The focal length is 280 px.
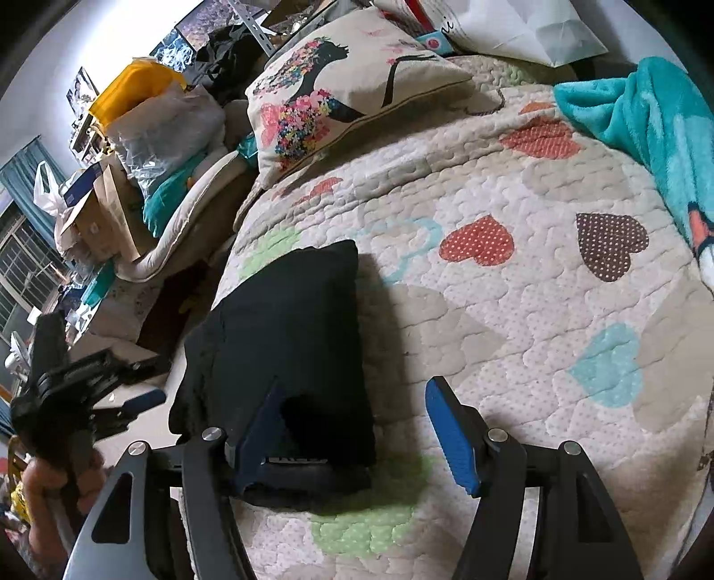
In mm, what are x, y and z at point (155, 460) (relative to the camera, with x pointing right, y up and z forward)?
(-65, -50, 62)

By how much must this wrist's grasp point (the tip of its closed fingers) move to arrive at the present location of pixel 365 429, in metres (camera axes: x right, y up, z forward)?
(0.005, -0.027, 0.003)

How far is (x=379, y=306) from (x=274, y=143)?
342mm

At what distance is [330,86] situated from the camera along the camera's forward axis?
0.316 m

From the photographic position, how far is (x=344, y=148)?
42.0 centimetres

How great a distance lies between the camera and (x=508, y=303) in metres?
0.168

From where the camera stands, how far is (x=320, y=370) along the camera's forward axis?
5.63 inches

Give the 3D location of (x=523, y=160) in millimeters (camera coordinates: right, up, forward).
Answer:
(184, 159, 223)

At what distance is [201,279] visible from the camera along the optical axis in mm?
1276

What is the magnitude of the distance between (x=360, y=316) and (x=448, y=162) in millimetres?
205

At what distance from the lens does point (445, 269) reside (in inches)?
8.29

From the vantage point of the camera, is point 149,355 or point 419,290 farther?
point 149,355

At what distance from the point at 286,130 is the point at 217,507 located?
1.502 feet

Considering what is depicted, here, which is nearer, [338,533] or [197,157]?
[338,533]

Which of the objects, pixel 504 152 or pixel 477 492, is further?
pixel 504 152

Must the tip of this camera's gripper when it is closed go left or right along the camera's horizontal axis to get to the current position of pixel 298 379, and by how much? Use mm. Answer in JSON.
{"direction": "left", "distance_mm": 30}

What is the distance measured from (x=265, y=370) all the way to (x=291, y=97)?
42.5cm

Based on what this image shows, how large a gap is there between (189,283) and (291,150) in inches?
42.30

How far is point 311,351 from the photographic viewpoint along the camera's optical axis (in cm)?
14.9

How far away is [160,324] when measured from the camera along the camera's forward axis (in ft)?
3.414

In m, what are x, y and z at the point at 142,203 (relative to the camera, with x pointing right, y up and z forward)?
(-0.700, 0.346, 0.664)

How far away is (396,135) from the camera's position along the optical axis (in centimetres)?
36.8

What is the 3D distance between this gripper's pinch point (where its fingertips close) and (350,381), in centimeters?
1.3

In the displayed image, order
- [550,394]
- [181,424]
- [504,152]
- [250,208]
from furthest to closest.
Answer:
[250,208] > [504,152] > [181,424] > [550,394]

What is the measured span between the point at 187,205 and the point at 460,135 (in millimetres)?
582

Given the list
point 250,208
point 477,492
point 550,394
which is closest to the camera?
point 477,492

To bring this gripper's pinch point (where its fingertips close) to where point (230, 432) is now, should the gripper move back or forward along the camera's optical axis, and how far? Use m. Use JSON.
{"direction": "back", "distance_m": 0.054}
